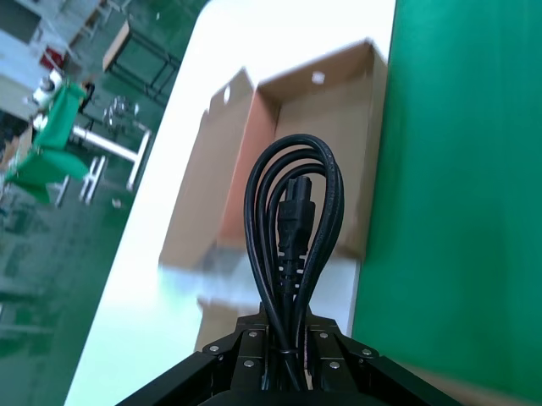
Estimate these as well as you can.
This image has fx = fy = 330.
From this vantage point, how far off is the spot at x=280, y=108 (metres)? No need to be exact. approximately 0.50 m
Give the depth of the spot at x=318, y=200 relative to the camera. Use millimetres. approximately 390 mm
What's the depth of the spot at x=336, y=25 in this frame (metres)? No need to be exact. approximately 0.49 m
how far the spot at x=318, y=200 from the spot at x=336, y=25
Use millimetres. approximately 281 mm
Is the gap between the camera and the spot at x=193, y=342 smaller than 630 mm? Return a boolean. true
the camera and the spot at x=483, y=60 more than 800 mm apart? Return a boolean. false
